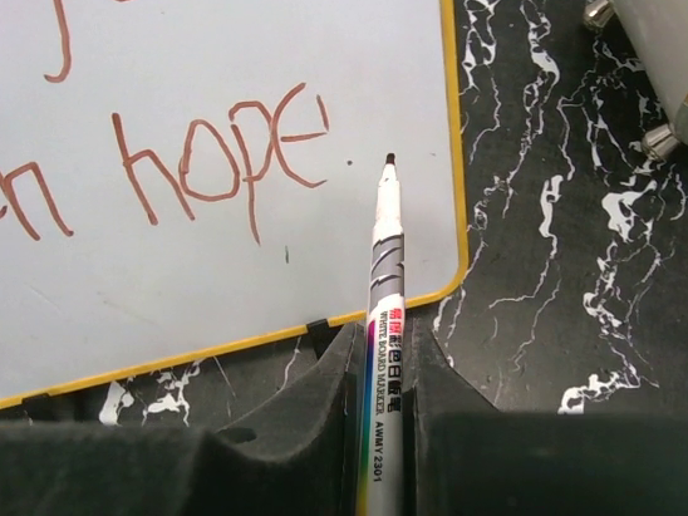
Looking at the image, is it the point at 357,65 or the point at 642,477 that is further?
the point at 357,65

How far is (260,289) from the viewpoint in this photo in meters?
0.32

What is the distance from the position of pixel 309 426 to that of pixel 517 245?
12.83 inches

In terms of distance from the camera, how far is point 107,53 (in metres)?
0.24

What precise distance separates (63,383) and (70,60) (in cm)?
18.3

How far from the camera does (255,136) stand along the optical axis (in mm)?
269

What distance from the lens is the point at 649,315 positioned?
0.35 metres

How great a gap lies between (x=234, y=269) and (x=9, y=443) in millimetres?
273

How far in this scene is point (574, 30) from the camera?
438mm

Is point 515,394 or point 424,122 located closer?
point 424,122

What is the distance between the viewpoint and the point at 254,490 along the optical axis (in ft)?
0.16

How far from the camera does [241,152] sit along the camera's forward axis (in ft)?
0.89

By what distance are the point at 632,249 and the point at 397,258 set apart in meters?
0.29

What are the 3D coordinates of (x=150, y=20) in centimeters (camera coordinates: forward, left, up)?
(23.8, 7.9, 9.8)

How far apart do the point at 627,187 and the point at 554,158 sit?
0.06m

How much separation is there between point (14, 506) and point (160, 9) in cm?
24.0

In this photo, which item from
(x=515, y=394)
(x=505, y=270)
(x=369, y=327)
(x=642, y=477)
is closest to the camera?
(x=642, y=477)

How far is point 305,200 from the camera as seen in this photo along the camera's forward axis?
0.949 feet

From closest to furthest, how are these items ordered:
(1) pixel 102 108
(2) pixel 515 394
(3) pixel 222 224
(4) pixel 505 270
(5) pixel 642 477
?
(5) pixel 642 477 < (1) pixel 102 108 < (3) pixel 222 224 < (2) pixel 515 394 < (4) pixel 505 270

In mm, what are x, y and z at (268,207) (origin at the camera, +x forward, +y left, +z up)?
(289, 38, 26)

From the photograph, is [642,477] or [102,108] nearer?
[642,477]

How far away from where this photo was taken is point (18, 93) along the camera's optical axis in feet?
0.81

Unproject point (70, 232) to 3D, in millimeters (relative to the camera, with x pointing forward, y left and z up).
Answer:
(283, 131, 12)
